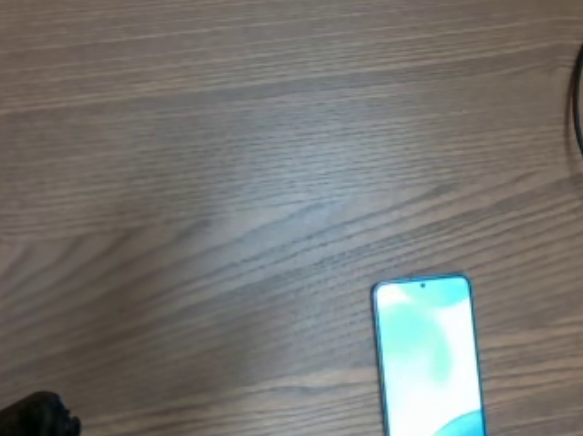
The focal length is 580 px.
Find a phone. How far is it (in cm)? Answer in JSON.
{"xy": [422, 305], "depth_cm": 42.4}
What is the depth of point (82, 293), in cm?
38.5
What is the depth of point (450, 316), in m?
0.427
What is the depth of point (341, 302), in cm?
42.1
